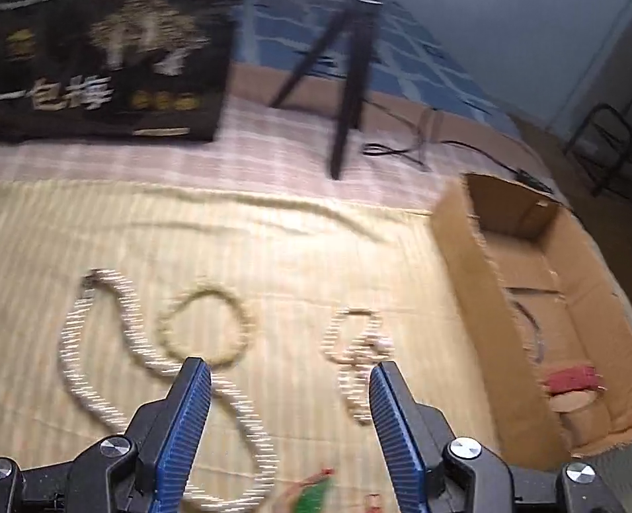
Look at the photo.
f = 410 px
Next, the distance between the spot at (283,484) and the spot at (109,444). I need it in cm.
15.3 cm
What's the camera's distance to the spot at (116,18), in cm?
25.2 cm
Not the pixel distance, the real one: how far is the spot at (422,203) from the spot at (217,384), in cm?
27.8 cm
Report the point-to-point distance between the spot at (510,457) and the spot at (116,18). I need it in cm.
43.7 cm
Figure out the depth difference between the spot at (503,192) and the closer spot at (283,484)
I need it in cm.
17.4 cm
